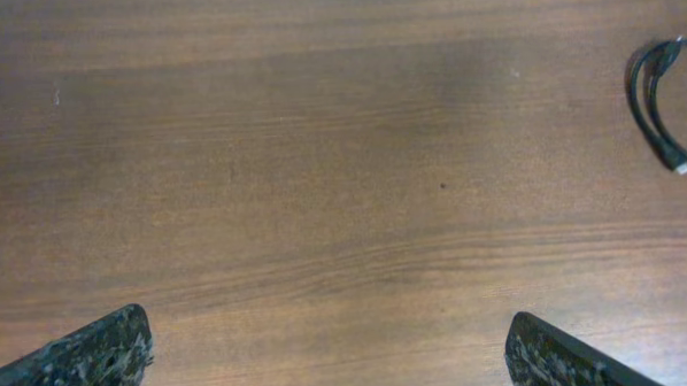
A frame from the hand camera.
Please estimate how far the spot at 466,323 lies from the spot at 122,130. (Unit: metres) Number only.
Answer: 0.407
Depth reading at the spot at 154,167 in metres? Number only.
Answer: 0.386
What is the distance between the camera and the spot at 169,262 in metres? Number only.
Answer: 0.357
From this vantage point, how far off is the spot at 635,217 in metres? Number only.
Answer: 0.394
